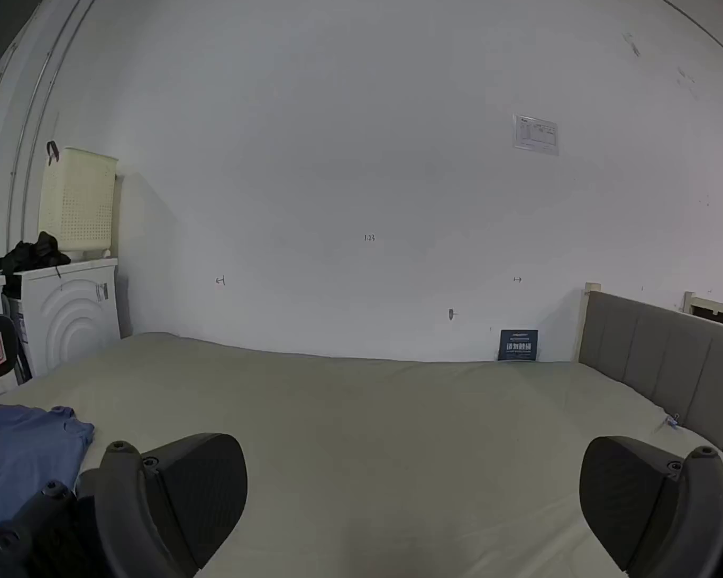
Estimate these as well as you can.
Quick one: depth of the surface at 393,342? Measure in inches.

46.4

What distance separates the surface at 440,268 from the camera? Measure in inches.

44.4

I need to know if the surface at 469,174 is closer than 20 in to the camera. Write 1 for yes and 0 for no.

0

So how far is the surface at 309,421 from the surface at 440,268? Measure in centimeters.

73.9

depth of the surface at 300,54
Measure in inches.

42.5

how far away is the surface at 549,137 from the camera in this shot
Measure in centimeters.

100.7

